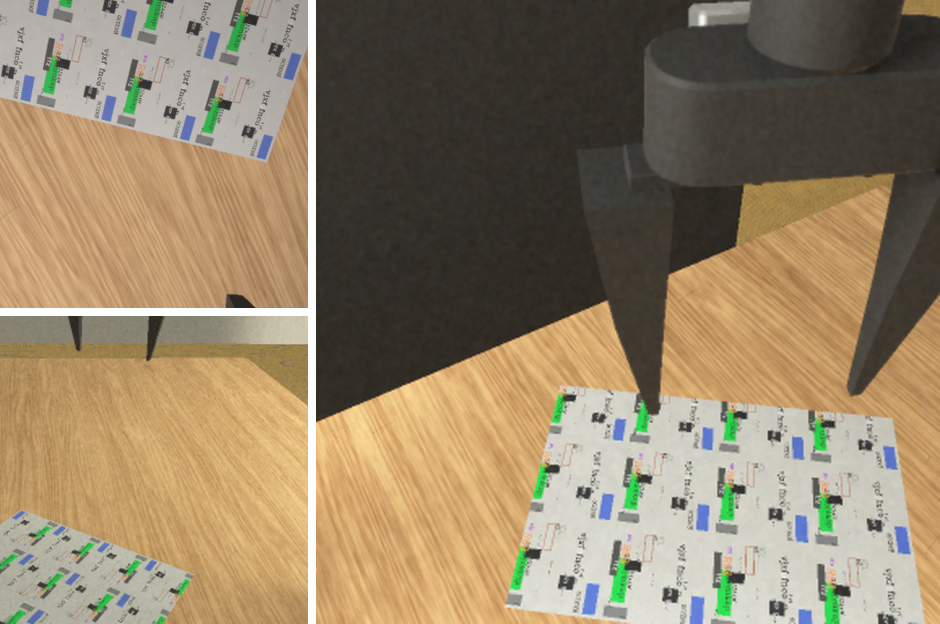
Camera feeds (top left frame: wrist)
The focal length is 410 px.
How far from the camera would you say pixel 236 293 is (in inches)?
17.27

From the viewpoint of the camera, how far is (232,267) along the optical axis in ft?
1.42

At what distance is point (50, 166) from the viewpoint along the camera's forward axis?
0.39 meters

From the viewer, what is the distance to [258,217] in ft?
1.38

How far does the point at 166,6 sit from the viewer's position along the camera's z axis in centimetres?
37.2

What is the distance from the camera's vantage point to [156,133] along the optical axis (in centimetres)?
39.5

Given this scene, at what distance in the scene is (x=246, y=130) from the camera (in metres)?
0.40

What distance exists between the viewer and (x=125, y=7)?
369 millimetres

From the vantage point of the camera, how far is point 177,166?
40.4 cm
